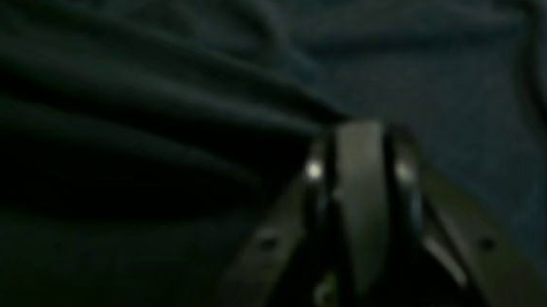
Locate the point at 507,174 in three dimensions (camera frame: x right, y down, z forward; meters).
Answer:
(0.087, 0.007, 0.185)

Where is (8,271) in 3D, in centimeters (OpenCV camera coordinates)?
(-8.8, 4.1, 19.8)

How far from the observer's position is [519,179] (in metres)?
0.182

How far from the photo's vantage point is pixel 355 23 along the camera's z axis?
0.770ft

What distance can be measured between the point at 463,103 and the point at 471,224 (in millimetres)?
138

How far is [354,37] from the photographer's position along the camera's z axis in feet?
0.755

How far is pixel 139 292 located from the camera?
18.1cm

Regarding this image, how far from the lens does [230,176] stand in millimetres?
190

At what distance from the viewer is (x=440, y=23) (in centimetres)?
22.6

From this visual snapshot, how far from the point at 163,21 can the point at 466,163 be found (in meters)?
0.148

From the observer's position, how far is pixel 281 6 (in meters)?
0.247

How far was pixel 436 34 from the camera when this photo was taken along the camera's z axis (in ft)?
0.733

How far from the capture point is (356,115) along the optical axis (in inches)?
8.08

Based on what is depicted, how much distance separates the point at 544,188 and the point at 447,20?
3.47 inches

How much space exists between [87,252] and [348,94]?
0.112 metres

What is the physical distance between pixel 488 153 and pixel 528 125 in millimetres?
21

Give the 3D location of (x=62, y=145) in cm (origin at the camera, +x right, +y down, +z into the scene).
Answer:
(-7.2, -0.2, 20.5)

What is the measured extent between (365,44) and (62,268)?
0.143 metres
